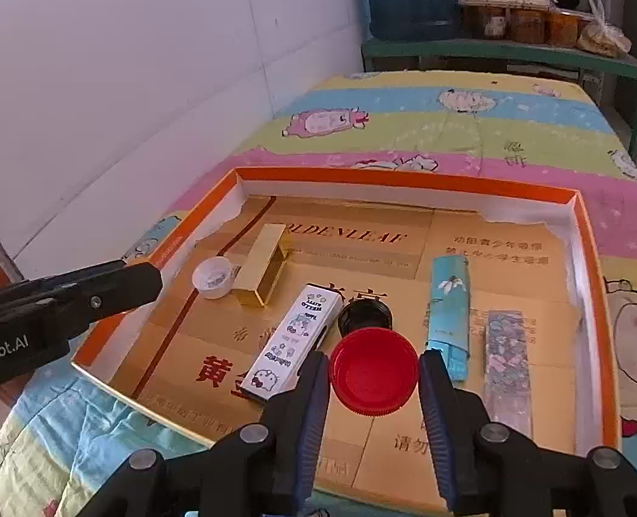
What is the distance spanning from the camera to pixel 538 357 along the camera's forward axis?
17.4 centimetres

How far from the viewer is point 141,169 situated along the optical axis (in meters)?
0.360

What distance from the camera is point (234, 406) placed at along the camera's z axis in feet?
0.644

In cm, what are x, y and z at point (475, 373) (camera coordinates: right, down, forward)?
(8.1, 6.1, 17.8)

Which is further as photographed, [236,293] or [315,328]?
[236,293]

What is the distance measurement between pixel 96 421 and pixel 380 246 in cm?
23.8

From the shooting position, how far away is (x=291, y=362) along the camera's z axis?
0.195 metres

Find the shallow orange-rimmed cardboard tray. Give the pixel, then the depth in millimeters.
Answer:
(594,266), 175 millimeters

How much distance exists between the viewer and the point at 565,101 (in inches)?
17.85

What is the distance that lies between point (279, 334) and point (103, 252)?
0.229m

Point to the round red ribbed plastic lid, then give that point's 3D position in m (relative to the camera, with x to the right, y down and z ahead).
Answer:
[374,370], at (0.018, 0.038, 0.122)

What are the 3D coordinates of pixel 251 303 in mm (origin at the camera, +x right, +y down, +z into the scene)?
(-45, 29, 243)

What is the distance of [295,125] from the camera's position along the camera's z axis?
0.500 metres

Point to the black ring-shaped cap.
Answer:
[365, 318]

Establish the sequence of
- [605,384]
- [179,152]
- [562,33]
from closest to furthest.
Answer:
[605,384]
[179,152]
[562,33]

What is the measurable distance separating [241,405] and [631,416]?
215 mm

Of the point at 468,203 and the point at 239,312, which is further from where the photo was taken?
the point at 468,203

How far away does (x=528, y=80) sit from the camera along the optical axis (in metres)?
0.543

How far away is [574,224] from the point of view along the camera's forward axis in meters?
0.222

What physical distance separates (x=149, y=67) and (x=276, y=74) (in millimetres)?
276
